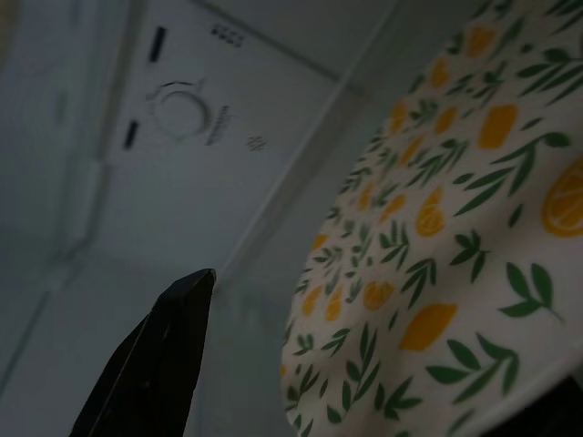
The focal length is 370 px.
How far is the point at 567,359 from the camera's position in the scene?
0.239 ft

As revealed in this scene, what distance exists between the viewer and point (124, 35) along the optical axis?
0.800ft

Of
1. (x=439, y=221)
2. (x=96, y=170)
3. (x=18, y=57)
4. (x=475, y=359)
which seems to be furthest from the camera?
(x=96, y=170)

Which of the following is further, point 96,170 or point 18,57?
point 96,170

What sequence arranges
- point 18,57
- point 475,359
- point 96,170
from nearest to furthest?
point 475,359 < point 18,57 < point 96,170

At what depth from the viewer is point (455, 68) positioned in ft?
0.659

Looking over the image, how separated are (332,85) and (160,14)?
0.429 feet

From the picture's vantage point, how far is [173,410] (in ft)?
0.234

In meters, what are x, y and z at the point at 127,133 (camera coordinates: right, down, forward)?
(-0.132, -0.065, 0.298)

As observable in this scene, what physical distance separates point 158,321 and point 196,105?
240mm

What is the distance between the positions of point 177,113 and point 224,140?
0.044 meters

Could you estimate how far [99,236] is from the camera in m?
0.396

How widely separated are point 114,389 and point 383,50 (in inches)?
10.66

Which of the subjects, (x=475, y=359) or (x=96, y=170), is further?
(x=96, y=170)

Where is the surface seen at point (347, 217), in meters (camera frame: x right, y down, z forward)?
(0.035, 0.002, 0.230)

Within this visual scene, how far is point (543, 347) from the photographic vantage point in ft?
0.253

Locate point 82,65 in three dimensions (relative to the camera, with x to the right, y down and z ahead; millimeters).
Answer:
(-145, -104, 255)

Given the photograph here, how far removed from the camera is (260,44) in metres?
0.263

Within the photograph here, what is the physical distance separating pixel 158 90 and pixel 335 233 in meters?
0.169

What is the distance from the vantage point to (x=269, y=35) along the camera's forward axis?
0.259 metres

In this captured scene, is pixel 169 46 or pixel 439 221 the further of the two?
pixel 169 46

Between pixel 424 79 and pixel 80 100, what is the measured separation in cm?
24.3

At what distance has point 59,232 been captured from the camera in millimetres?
381
